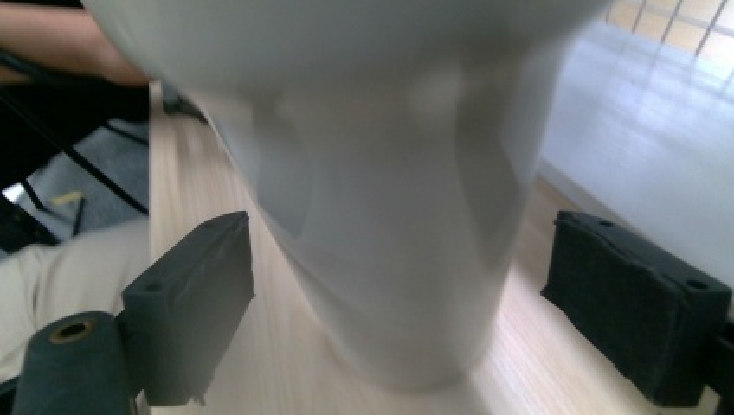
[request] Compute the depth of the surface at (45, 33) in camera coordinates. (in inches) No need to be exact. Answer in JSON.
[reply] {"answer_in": 11}
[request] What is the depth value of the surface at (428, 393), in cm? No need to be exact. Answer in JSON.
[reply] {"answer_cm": 15}
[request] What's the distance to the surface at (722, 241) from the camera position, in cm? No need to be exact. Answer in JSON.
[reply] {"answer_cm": 16}
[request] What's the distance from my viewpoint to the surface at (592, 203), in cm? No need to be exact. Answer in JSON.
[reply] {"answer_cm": 19}
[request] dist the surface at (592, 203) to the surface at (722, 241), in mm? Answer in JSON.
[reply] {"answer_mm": 50}
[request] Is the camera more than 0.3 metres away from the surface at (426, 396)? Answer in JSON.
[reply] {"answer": false}
